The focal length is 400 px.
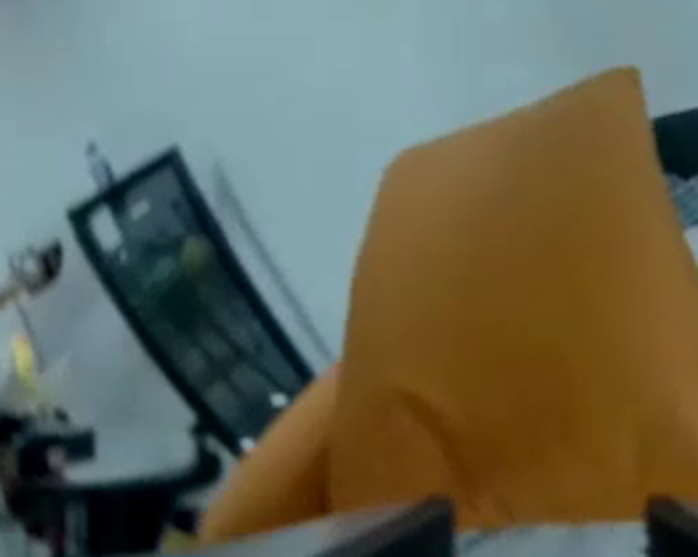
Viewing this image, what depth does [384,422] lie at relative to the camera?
0.29 m

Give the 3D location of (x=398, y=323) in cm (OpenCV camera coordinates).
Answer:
(3.7, 3.5, 32.1)

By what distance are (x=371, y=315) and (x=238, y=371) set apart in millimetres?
1167

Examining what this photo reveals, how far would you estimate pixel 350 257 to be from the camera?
111.1cm

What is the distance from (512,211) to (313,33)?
72.9 centimetres

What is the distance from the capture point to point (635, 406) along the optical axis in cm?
17.2

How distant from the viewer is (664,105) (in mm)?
431

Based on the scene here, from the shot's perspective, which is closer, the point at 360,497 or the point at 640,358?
the point at 640,358

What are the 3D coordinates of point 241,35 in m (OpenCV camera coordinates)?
(-0.300, -0.579, 0.989)

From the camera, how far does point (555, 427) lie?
0.20 metres

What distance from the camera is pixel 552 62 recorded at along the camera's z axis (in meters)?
0.53

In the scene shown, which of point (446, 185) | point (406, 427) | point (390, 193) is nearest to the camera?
point (406, 427)

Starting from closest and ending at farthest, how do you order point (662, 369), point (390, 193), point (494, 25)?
point (662, 369) < point (390, 193) < point (494, 25)

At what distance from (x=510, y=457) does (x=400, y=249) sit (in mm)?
211

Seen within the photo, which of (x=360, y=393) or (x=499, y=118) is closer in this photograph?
(x=360, y=393)

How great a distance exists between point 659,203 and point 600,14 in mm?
407

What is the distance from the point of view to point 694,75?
0.38 m

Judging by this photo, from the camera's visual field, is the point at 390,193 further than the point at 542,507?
Yes

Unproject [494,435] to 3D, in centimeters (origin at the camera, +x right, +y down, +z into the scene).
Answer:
(8.6, 10.2, 23.4)

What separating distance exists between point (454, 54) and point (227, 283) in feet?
3.04

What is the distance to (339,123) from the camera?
0.90 m

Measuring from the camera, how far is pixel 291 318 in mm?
1524

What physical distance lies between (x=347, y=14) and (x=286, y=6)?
7.21 inches
